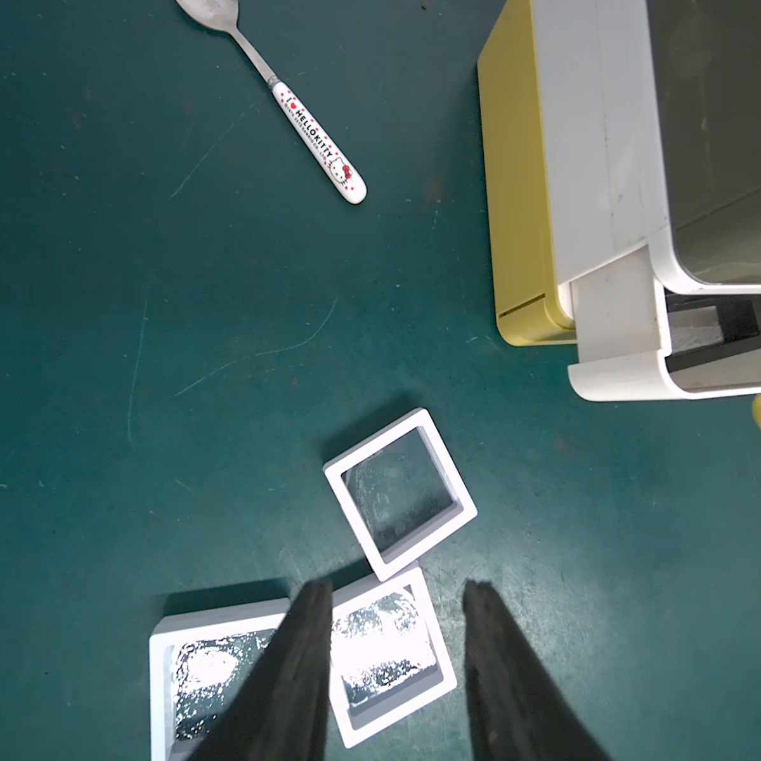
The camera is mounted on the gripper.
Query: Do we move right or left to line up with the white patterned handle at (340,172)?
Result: Left
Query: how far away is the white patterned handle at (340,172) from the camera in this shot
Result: 261 millimeters
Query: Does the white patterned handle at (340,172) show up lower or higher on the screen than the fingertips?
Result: Higher
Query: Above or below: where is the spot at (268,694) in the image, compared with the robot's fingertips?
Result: Below
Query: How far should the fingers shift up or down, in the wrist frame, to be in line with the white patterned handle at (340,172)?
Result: Up: 72 millimeters
